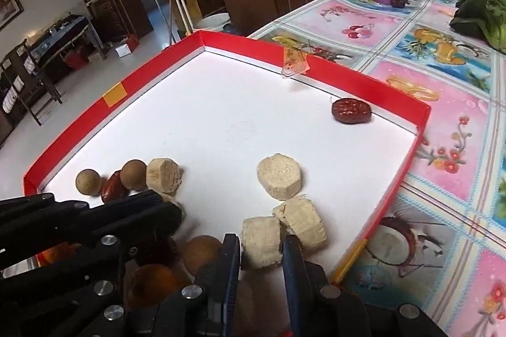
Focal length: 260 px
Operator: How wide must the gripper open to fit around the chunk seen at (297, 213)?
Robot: approx. 1.6 cm
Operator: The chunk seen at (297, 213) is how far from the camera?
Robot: approx. 12.9 cm
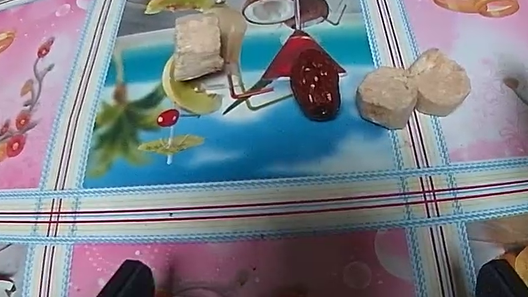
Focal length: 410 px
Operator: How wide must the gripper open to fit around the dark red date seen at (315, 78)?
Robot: approx. 1.8 cm
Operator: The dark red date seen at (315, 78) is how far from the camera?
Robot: approx. 15.3 cm
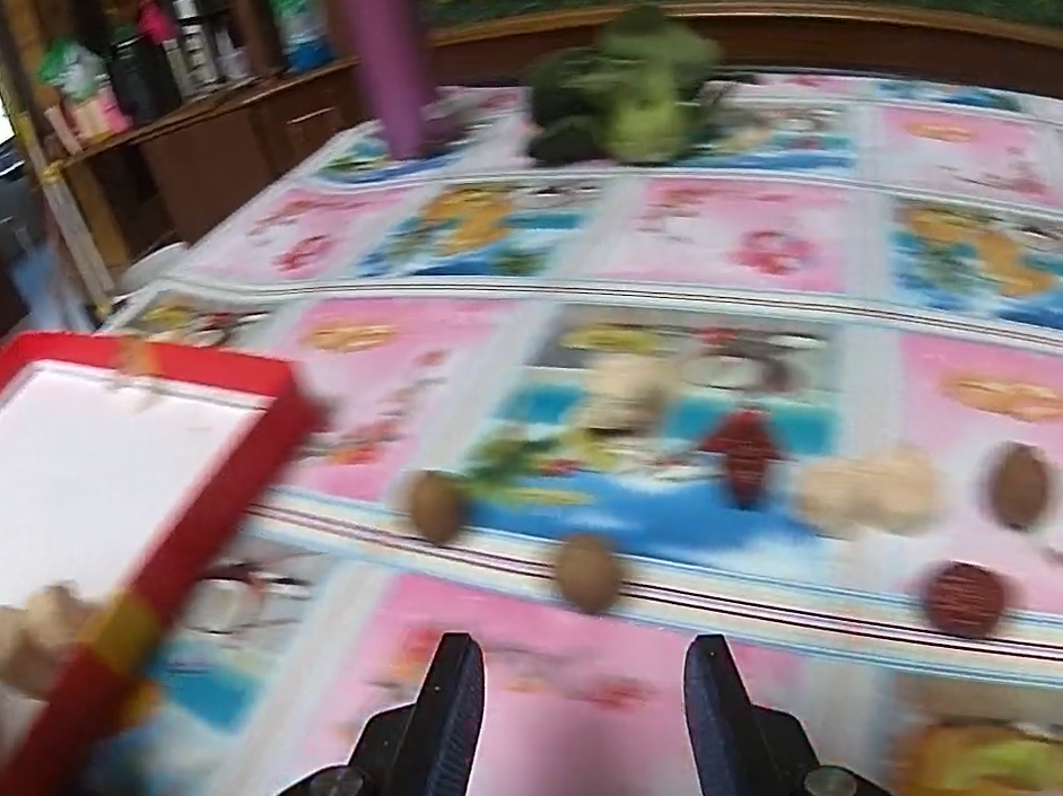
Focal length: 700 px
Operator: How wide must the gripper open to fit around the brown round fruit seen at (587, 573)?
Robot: approx. 1.9 cm
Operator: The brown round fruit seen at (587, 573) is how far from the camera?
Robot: approx. 18.1 cm
